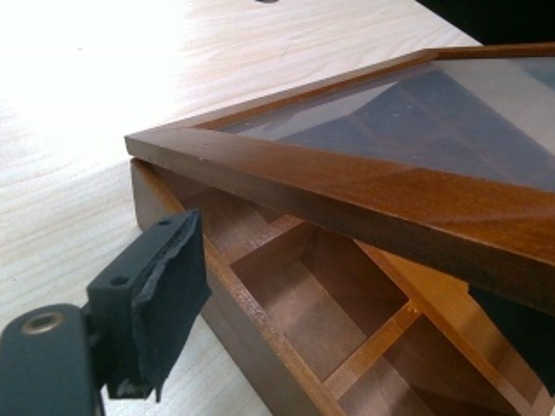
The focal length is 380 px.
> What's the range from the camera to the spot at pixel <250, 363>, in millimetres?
156 millimetres from the camera.
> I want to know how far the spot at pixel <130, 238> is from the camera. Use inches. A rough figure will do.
Close to 8 inches.
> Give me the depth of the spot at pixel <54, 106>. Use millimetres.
258 millimetres.
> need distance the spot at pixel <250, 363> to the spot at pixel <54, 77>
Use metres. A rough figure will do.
That's roughly 0.24 metres.
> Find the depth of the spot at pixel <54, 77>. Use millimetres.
Roughly 275 millimetres.
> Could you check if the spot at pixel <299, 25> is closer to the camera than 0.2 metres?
No.
